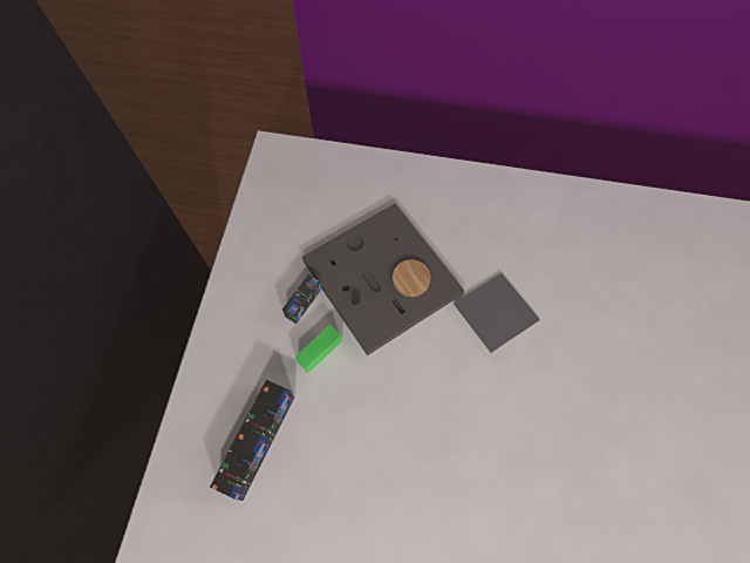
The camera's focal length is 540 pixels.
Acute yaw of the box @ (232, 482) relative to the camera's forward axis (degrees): 24
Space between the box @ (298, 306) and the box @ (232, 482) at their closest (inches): 4
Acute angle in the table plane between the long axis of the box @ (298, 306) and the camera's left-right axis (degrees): 58
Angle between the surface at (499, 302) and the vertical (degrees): 90
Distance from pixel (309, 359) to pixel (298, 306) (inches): 3
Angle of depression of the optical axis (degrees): 66
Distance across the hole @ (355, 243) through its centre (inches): 1
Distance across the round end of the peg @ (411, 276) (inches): 2
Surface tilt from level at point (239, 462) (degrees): 0
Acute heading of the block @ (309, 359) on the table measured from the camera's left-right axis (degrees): 45
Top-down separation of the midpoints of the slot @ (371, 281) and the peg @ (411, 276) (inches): 2
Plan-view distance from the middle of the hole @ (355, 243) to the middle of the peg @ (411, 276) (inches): 4
